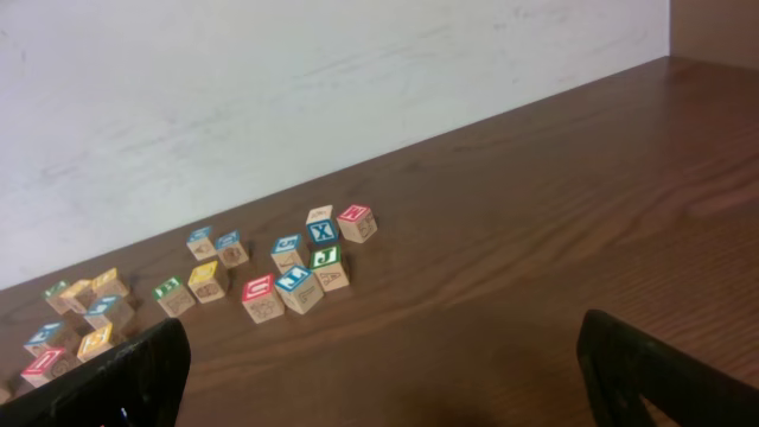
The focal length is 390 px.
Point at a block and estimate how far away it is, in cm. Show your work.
Position in the image: (299, 288)
Edge pixels: (285, 272), (312, 306)
Size in pixels = √((312 - 285)² + (306 - 272)²) = 43 px
Physical size ≈ 4.1 cm
Depth = focal length · physical size / size in pixels = 390 · 4.1 / 43 = 37.2 cm
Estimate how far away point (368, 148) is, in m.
0.616
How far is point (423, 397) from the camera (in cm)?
25.9
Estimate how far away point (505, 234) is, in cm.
37.3
